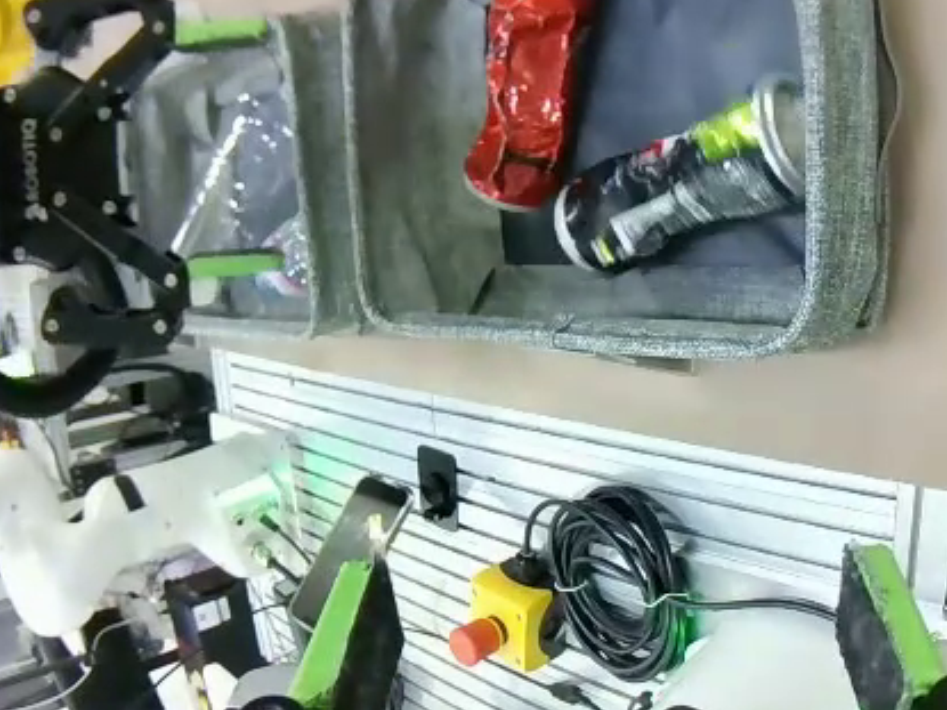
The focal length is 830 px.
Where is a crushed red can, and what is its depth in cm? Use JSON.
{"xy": [541, 14], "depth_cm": 39.4}
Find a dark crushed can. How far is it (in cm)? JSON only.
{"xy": [735, 167], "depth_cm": 34.9}
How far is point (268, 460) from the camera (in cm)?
104.8
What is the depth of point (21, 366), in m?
1.993
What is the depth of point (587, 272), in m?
0.460
